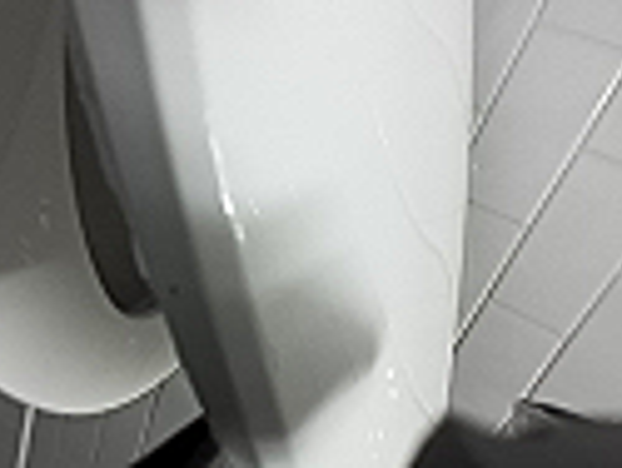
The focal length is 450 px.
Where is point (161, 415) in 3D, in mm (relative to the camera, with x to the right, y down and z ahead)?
(-224, 273, 654)

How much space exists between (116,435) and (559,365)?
0.652m

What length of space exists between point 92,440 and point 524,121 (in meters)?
0.795

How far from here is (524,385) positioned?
1.471 feet

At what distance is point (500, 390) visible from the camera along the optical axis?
46.0 cm

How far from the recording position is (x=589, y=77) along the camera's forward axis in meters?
0.394

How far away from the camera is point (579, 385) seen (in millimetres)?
429

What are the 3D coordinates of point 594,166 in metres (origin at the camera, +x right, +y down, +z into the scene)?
(0.249, -0.059, 0.401)

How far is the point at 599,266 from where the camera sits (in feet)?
1.344

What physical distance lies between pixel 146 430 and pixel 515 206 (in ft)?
1.999

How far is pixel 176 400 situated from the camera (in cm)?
63.4

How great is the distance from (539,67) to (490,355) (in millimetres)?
280

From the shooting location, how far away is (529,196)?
426 mm

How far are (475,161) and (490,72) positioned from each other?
8.2 centimetres

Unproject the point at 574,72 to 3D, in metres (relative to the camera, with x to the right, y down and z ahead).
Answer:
(0.229, -0.141, 0.398)

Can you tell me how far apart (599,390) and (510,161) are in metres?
0.232

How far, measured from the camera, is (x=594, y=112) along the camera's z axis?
394 mm

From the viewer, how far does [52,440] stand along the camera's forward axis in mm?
786
